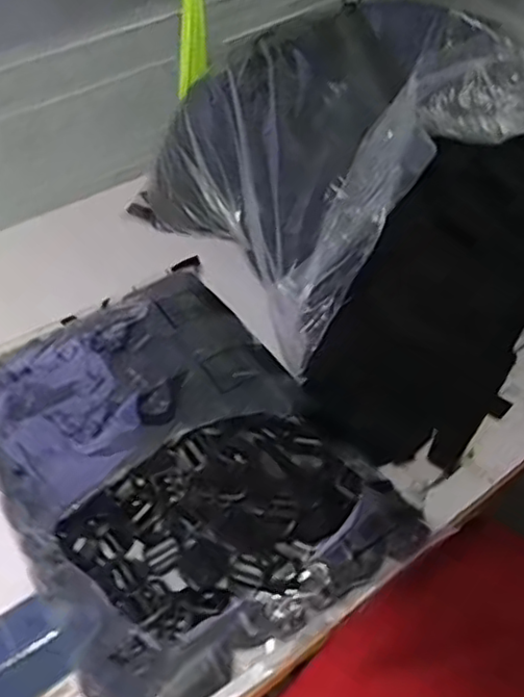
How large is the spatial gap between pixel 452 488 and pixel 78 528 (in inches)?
12.38

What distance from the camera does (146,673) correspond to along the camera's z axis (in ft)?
1.569

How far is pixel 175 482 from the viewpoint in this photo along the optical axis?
1.919ft

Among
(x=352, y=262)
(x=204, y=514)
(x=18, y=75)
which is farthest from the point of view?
(x=18, y=75)

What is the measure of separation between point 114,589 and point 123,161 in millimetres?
612

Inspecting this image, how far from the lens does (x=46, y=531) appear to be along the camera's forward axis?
21.79 inches

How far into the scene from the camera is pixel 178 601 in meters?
0.522

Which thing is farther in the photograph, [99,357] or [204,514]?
[99,357]

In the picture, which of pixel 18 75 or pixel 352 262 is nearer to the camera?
pixel 352 262

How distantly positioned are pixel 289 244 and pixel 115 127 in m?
0.379

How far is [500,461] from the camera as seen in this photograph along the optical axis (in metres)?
0.614

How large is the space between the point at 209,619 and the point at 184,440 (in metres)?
0.152

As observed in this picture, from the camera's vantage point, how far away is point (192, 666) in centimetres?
47.9

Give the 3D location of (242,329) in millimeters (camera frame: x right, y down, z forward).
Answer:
(-19, -19, 669)

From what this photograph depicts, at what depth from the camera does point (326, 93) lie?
0.705 metres

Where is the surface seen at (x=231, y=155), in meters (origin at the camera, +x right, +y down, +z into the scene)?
(-0.032, -0.202, 0.712)

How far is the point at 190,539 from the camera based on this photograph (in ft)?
1.820

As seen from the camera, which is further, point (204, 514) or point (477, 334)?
point (477, 334)

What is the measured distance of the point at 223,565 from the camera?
54.1 centimetres

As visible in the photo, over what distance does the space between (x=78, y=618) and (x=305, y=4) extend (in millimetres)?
729

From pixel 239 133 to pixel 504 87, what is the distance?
281 millimetres

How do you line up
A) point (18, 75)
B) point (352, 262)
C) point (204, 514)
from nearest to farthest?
point (204, 514) → point (352, 262) → point (18, 75)

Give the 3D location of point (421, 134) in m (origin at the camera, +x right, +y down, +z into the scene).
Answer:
(0.158, -0.212, 0.671)
